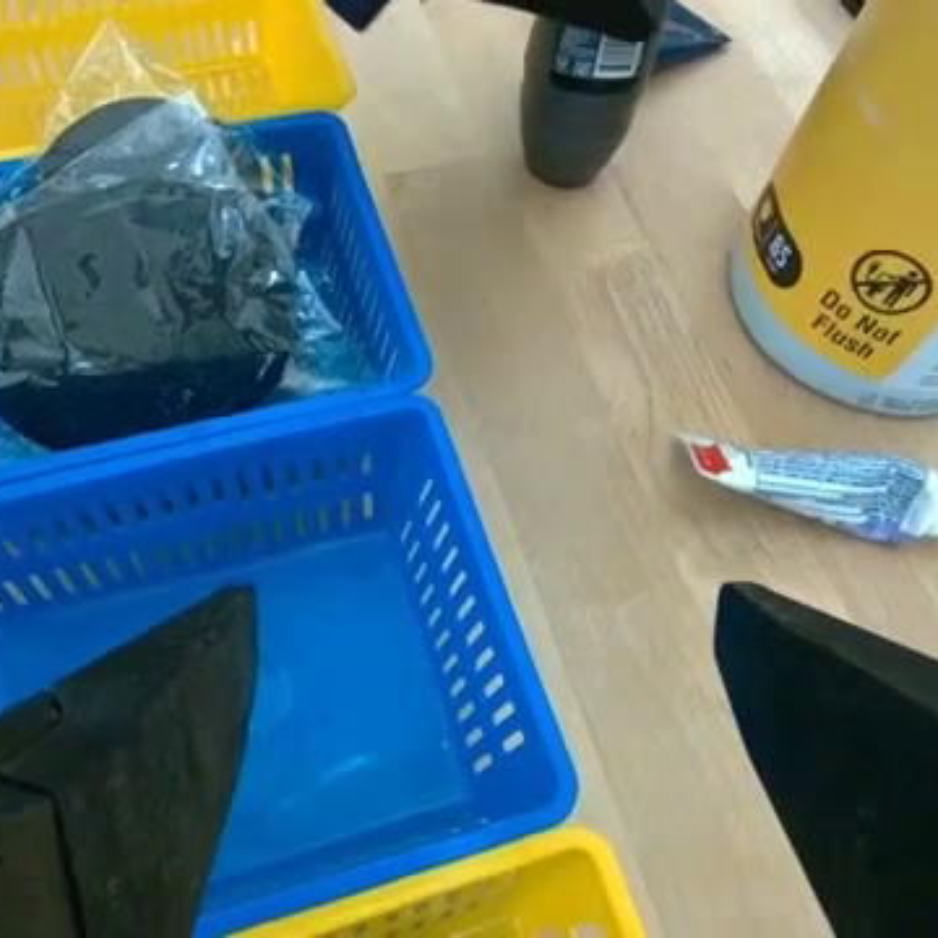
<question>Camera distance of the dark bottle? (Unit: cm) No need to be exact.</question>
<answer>About 30 cm.</answer>
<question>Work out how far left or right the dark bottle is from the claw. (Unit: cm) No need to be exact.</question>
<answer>Looks like 6 cm right.</answer>
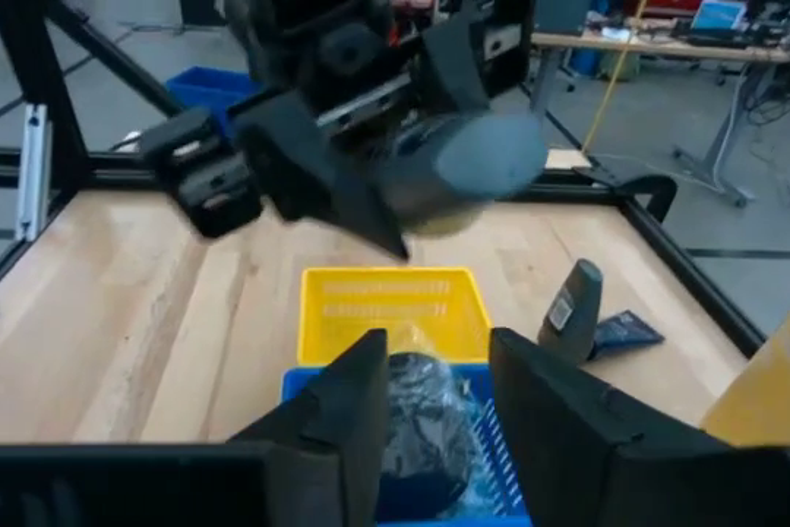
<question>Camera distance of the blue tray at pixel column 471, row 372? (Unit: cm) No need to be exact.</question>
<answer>About 34 cm.</answer>
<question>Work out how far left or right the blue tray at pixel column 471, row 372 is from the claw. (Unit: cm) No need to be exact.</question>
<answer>Looks like 5 cm right.</answer>
